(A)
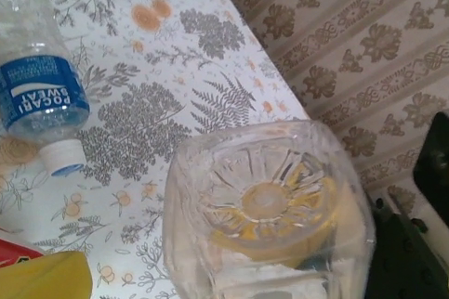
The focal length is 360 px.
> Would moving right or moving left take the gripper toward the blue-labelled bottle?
Left
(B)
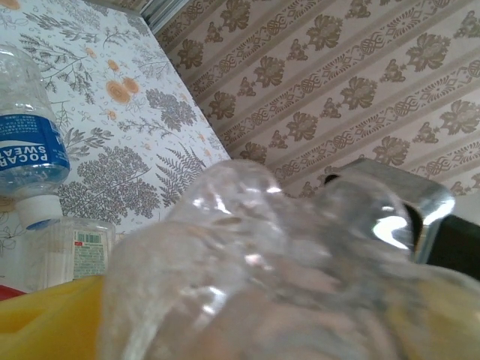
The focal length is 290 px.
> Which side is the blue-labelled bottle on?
Left
